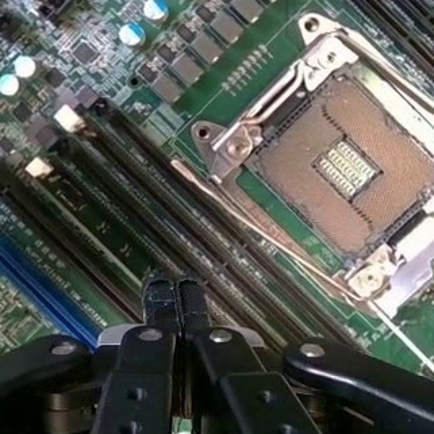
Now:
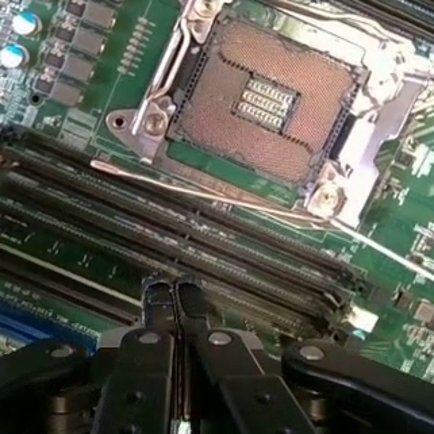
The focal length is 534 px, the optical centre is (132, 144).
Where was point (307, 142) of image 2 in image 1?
[371, 220]
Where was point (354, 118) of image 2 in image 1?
[425, 215]
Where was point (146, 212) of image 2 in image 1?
[196, 227]
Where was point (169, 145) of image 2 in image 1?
[242, 173]
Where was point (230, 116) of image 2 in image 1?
[309, 168]
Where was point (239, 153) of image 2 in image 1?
[304, 206]
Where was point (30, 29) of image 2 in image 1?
[157, 16]
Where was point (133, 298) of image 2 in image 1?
hidden
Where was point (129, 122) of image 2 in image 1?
[213, 136]
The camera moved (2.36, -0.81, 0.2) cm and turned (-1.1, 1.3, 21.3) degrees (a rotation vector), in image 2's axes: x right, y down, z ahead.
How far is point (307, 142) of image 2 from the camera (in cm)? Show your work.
In image 1: (371, 220)
Lens distortion: small
Corrected for the turn = (371, 220) rotated by (1.1, -1.3, -21.3) degrees = (366, 120)
Disparity in x = 366 - 307 = 59 px
Pixels from centre = 366 - 132 = 234 px
Depth = (focal length * move right - pixels from centre * move ahead) / disparity = (534 * 2.36 - 234 * 0.2) / 59 = (1260.24 - 46.8) / 59 = 1213.44 / 59 = 20.6 cm
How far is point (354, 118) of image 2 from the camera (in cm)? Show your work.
In image 1: (425, 215)
Lens distortion: small
Corrected for the turn = (425, 215) rotated by (1.1, -1.3, -21.3) degrees = (413, 96)
Disparity in x = 413 - 354 = 59 px
Pixels from centre = 413 - 132 = 281 px
Depth = (focal length * move right - pixels from centre * move ahead) / disparity = (534 * 2.36 - 281 * 0.2) / 59 = (1260.24 - 56.2) / 59 = 1204.04 / 59 = 20.4 cm
